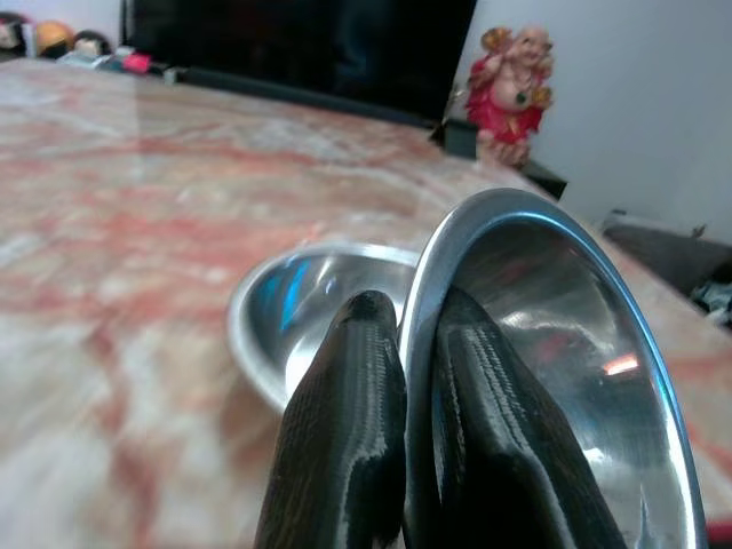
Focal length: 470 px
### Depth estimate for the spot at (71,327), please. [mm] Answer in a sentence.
Measured from the camera, the spot at (71,327) is 259 mm away.

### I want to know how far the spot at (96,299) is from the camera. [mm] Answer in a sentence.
The camera sees the spot at (96,299) at a depth of 285 mm.

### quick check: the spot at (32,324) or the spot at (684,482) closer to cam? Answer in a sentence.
In the depth comparison of the spot at (32,324) and the spot at (684,482), the closer one is the spot at (684,482).

